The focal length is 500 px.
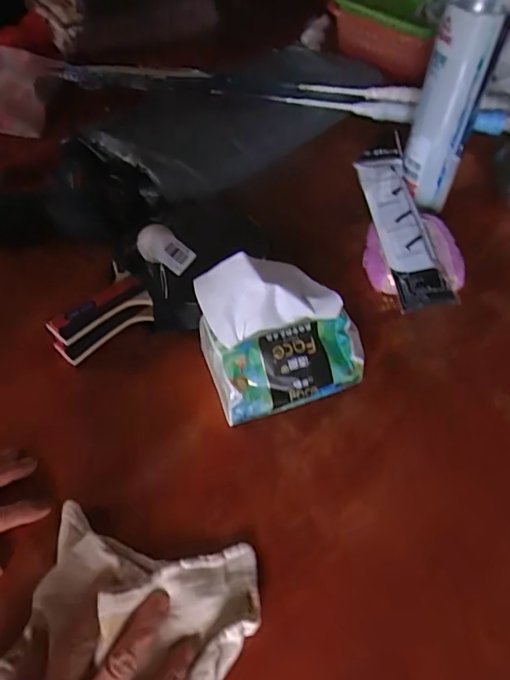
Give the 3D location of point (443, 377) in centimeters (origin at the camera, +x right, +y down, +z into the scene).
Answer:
(18.6, 3.7, 49.9)

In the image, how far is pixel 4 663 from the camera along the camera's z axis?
34.6cm

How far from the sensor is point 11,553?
39.6cm

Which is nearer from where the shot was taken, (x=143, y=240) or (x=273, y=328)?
(x=273, y=328)

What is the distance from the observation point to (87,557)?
0.373 meters

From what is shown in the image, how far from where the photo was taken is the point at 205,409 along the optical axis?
0.467m

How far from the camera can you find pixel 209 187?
652 mm

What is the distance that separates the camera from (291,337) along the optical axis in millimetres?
450

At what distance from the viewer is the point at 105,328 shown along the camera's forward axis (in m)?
0.501

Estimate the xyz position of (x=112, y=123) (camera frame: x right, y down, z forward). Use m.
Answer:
(-0.240, -0.365, 0.853)

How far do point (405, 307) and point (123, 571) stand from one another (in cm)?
35.5

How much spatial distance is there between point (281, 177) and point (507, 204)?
0.301 metres

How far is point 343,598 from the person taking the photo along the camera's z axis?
1.248 feet

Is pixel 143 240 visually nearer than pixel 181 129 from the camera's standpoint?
Yes

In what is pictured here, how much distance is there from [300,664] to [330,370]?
0.750ft

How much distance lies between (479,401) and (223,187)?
1.320 ft

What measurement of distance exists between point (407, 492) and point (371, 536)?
50mm

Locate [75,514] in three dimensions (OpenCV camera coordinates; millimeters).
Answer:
(-143, 139, 402)

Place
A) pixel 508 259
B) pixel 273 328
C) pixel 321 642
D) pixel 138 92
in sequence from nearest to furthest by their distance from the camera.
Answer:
1. pixel 321 642
2. pixel 273 328
3. pixel 508 259
4. pixel 138 92

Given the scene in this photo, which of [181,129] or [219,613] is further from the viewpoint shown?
[181,129]

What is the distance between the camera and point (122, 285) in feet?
1.676

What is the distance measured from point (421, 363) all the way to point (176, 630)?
1.065ft

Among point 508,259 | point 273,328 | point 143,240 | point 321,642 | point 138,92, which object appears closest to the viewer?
point 321,642
